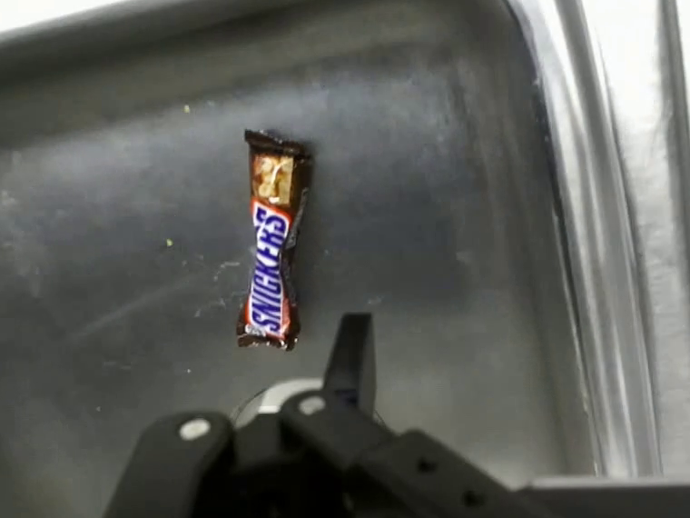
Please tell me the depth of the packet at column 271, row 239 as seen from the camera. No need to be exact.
15 inches

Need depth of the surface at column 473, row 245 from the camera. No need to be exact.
15 inches

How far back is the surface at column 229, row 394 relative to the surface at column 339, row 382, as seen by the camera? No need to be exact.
13 inches

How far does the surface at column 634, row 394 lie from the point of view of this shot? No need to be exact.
11 inches

